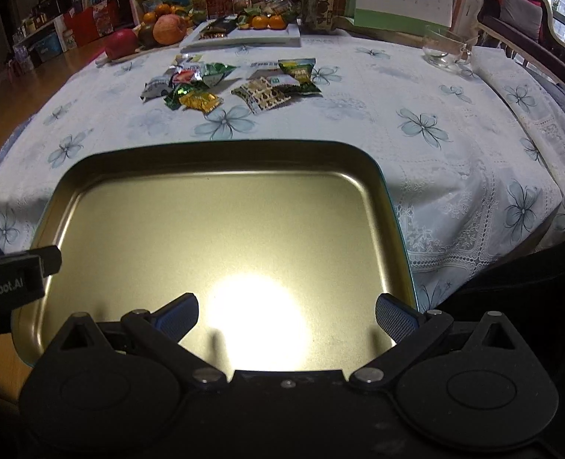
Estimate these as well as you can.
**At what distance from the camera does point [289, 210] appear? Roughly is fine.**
The distance from the camera to point [289, 210] is 23 cm.

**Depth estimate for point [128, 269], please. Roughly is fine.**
Relative to the camera, point [128, 269] sits at a depth of 20 cm.

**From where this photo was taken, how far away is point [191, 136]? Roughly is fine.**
The camera sees point [191, 136] at a depth of 30 cm.

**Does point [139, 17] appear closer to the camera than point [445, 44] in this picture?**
no

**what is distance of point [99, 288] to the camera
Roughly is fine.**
The picture puts point [99, 288] at a depth of 19 cm.

